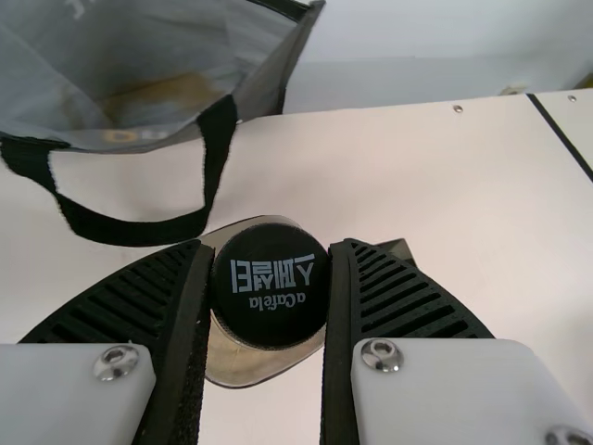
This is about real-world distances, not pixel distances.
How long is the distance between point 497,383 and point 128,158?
1.355 ft

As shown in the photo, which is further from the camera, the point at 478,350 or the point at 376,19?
the point at 376,19

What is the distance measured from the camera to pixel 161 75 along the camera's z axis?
0.56m

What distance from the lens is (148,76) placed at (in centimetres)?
54.9

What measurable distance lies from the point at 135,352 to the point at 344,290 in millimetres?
53

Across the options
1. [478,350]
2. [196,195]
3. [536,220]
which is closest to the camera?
[478,350]

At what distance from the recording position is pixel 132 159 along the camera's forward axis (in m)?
0.40

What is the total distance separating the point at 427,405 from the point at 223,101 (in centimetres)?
19.7

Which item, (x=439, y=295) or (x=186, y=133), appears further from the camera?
(x=186, y=133)

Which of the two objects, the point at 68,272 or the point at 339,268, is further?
the point at 68,272

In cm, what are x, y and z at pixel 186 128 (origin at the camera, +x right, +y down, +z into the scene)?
(-6.7, -5.4, 22.1)

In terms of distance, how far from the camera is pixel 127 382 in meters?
0.06

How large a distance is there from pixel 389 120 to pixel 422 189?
0.12 metres

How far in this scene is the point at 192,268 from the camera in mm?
106

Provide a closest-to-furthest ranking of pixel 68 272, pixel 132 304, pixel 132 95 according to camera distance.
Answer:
pixel 132 304 < pixel 68 272 < pixel 132 95

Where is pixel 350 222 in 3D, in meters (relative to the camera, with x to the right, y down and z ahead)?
(0.063, 0.007, 0.419)

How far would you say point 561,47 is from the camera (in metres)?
0.81

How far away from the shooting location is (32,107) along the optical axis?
1.041ft

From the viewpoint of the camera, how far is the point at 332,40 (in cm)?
63.8

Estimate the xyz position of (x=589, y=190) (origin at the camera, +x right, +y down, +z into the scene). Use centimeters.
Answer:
(43.5, -3.9, 53.1)

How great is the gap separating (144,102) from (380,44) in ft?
1.43

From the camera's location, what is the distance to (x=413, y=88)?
810mm

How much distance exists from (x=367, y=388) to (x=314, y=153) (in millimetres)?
409
